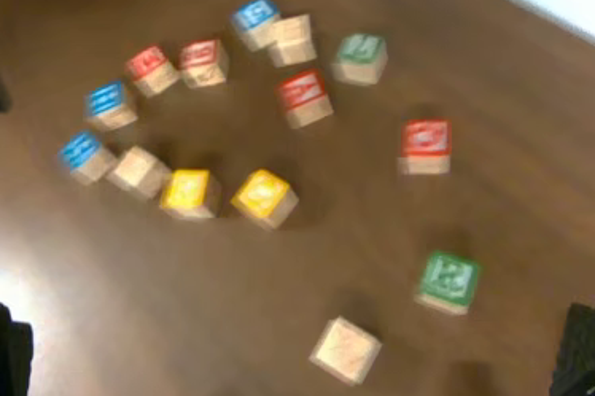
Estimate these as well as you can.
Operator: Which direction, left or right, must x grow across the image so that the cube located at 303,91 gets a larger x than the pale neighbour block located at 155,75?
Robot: Right.
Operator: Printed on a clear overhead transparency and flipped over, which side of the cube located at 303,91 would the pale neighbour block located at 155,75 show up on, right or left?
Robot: Right.
